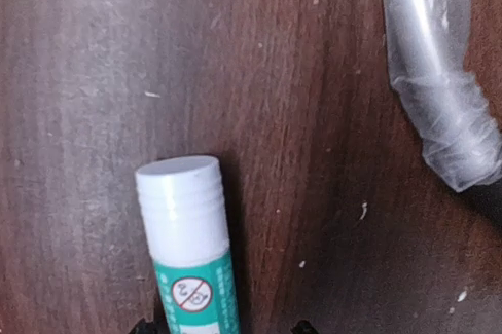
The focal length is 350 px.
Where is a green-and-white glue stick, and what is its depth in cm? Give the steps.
Position in the image: (189, 266)
Edges: (157, 286), (233, 276)
Size in pixels = √((233 - 157)² + (286 - 276)²) = 77 px
Physical size ≈ 1.8 cm
Distance = focal length × physical size / size in pixels = 350 × 1.8 / 77 = 8.2 cm
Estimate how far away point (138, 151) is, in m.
0.09
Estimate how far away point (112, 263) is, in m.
0.10
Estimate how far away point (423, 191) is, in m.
0.09
